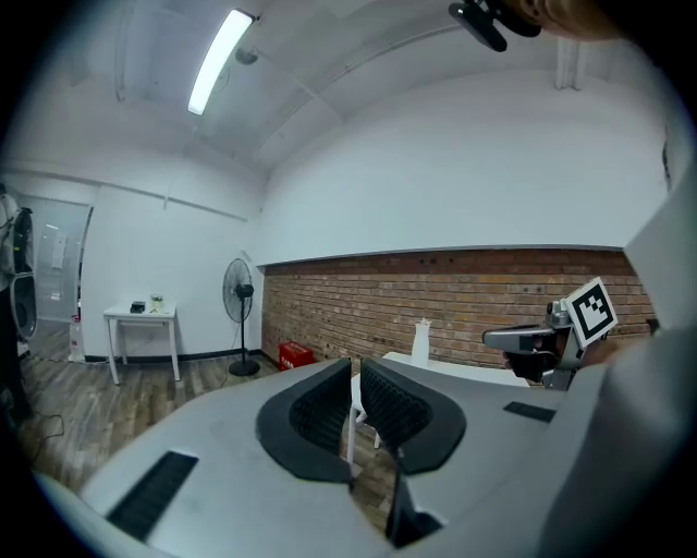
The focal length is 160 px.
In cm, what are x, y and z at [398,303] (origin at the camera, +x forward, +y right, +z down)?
(113.1, 32.3, 17.8)

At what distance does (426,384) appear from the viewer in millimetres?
68

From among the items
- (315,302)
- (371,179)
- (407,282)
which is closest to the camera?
(407,282)

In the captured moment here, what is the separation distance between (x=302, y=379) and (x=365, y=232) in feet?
3.892

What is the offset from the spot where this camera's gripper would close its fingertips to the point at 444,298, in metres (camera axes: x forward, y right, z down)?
(0.843, 0.573, 0.071)

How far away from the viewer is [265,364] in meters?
1.979

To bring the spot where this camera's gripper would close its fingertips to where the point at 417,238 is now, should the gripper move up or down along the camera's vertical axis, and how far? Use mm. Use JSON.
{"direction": "up", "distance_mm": 301}

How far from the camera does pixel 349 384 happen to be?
0.323ft

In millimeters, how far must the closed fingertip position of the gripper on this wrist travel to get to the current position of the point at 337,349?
1413

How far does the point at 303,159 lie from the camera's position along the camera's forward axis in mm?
1900

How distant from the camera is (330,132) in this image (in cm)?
164.7

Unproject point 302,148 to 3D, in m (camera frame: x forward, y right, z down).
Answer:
(1.976, -0.723, -1.881)

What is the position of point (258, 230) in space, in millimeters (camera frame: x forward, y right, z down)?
(2379, -1494, -766)

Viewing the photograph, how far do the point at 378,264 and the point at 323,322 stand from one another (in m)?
0.750

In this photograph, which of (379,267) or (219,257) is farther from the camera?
(219,257)

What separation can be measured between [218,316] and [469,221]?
9.399ft

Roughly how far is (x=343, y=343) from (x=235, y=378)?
1.402 metres

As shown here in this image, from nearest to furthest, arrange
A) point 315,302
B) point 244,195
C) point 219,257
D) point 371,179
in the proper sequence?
point 371,179, point 315,302, point 219,257, point 244,195

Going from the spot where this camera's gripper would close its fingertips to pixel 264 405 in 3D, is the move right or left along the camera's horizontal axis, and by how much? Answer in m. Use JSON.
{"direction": "left", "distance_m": 0.044}

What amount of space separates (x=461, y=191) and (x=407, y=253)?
1.751 ft

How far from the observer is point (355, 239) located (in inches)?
48.78

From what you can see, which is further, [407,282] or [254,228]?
[254,228]

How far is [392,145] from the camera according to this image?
3.693ft

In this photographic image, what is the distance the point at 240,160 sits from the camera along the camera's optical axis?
2.038 meters

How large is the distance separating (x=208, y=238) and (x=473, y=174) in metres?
2.881

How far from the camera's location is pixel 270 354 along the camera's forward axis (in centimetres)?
206.3

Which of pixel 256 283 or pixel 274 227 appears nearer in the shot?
pixel 274 227
